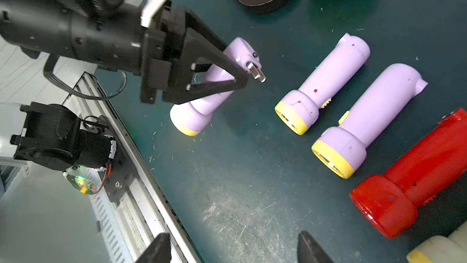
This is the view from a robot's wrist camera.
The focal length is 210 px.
The along-axis distance from the fingertips to the plug works out to 16 cm.
The along-axis distance from the fingertips to the red flashlight works out to 8 cm.
Lining my fingers up with the red flashlight takes a sideways move of 17 cm to the right.
For the TCP to aim directly at the plug, the required in-plane correction is 3 cm to the right and 3 cm up.
